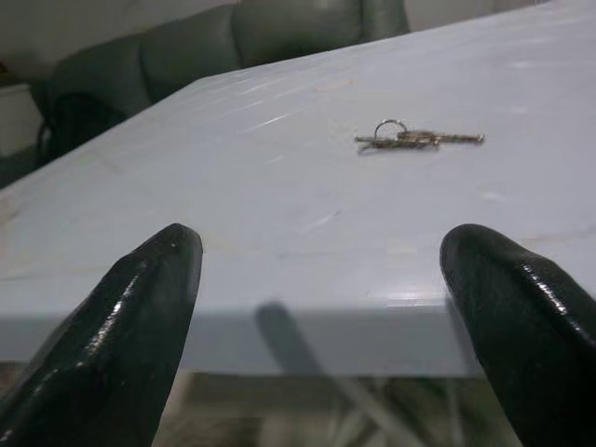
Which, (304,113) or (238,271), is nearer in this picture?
(238,271)

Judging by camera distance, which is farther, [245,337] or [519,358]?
[245,337]

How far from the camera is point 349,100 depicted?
0.419 meters

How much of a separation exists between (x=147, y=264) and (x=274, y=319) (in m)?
0.086

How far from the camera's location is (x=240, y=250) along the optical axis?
20.0 centimetres

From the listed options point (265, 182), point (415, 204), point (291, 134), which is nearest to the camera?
point (415, 204)

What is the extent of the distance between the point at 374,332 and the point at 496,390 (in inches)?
2.52

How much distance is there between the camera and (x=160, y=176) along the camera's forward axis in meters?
0.347

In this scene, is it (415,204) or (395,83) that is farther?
(395,83)

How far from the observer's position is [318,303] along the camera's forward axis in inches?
5.93

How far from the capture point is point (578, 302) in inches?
2.48

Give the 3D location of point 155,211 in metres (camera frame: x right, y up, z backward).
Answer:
(-0.101, 0.005, -0.272)

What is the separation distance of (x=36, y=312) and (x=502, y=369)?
0.701ft

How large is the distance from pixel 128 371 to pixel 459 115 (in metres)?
0.294

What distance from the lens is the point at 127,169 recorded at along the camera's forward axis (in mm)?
399

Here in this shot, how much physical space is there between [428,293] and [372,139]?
16.3 centimetres

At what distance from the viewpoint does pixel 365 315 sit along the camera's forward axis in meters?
0.140

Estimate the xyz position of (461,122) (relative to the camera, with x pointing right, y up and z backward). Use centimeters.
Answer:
(12.2, 7.1, -27.5)

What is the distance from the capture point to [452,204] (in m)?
0.186

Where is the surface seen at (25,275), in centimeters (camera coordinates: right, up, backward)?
(-16.7, -3.5, -23.3)

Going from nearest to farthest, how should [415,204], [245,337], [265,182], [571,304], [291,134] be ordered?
[571,304] → [245,337] → [415,204] → [265,182] → [291,134]

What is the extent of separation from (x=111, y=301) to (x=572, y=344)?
7.6cm

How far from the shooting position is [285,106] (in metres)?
0.471
